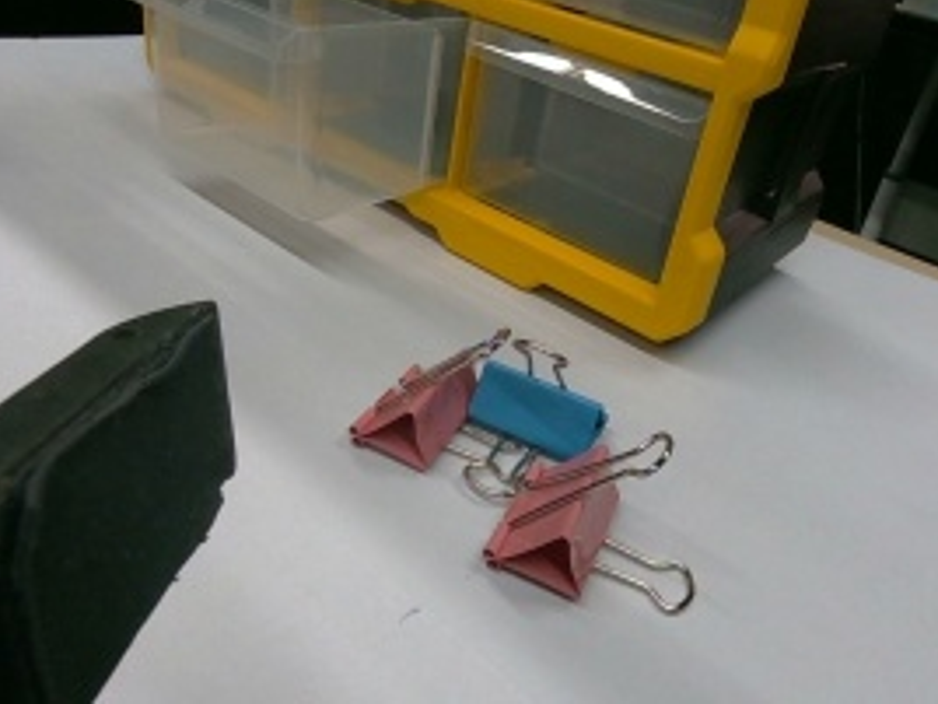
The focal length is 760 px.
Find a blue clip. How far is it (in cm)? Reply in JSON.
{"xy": [530, 411], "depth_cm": 24.7}
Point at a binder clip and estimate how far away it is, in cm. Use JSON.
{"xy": [411, 422], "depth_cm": 24.1}
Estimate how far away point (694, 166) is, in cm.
28.0
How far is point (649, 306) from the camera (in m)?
0.305
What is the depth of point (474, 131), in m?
0.353
